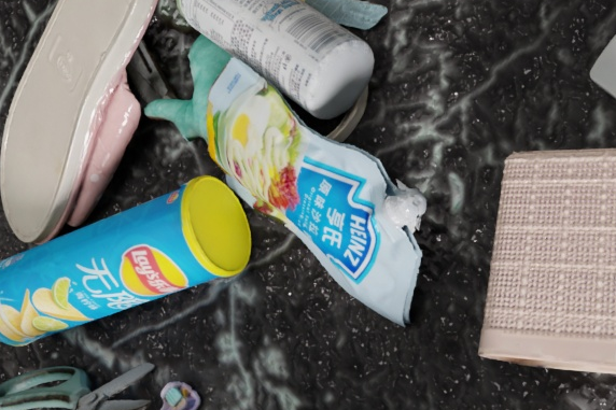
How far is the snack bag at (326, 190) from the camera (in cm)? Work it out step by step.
Edge pixels: (209, 89), (418, 275)
Real size ~ 18.0 cm
Size in the image = sqrt((418 - 209)**2 + (275 - 89)**2) = 280 px
Focal length ~ 990 px
Depth = focal length * real size / size in the image = 990 * 18.0 / 280 = 63.6 cm
